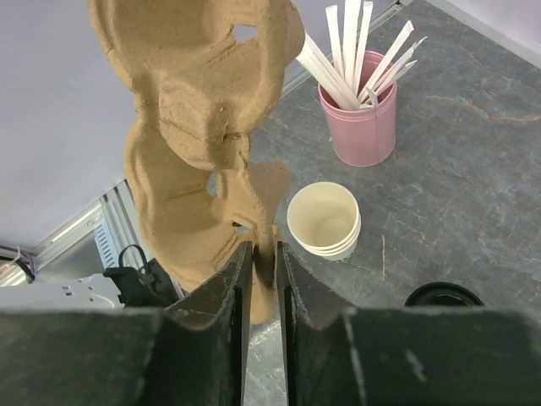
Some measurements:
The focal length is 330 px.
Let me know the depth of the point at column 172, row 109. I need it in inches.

5.4 inches

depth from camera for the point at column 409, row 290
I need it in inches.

18.8 inches

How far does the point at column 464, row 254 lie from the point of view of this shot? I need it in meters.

0.471 meters

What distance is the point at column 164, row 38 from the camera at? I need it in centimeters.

14.6 centimeters

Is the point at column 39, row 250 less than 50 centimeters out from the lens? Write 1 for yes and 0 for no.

0

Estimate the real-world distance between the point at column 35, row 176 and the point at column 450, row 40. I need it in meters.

0.811 meters

